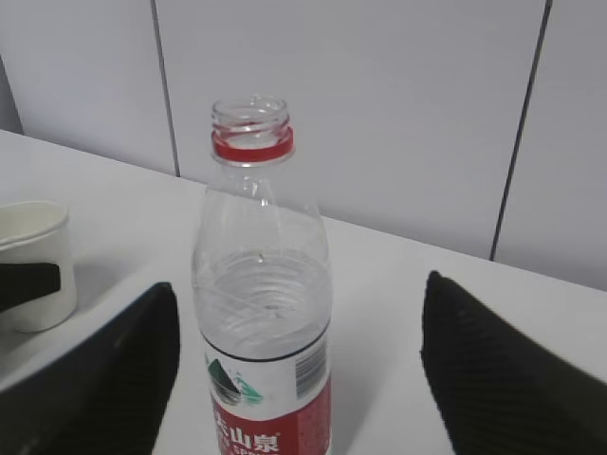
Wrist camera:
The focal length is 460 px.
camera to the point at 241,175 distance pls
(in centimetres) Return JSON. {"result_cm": 17.7}
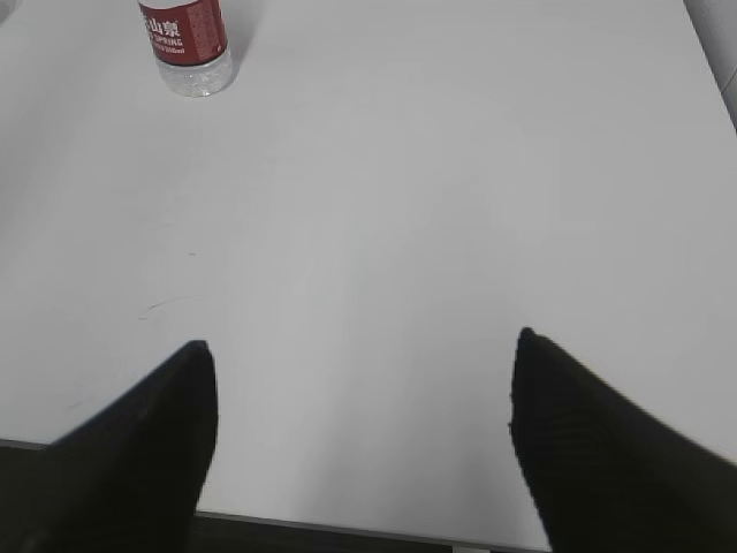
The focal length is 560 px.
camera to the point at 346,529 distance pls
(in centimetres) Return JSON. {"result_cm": 30.6}
